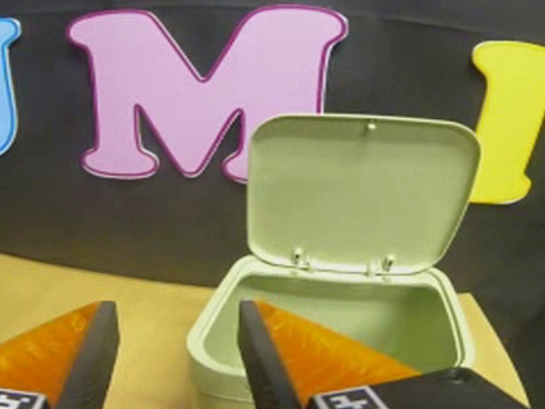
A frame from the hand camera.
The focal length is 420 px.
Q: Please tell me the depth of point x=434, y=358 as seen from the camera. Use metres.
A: 0.314 metres
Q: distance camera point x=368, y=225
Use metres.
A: 0.362 metres
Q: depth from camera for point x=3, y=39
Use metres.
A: 0.433 metres
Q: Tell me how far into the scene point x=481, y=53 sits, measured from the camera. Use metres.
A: 0.456 metres
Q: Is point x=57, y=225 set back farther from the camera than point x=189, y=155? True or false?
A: true
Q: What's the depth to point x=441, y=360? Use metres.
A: 0.296 metres
